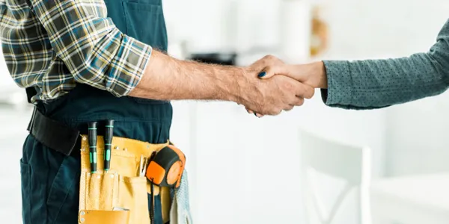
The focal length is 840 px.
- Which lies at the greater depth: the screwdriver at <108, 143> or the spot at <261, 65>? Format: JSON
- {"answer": "spot at <261, 65>"}
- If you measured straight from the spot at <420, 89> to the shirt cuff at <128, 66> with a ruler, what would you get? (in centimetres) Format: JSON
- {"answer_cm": 71.9}
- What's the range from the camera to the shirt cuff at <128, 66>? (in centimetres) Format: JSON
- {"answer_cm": 149.5}
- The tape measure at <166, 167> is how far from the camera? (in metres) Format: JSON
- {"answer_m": 1.636}
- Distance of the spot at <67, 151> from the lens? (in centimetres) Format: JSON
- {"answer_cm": 156.1}
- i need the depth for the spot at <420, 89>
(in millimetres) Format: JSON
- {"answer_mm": 1879}
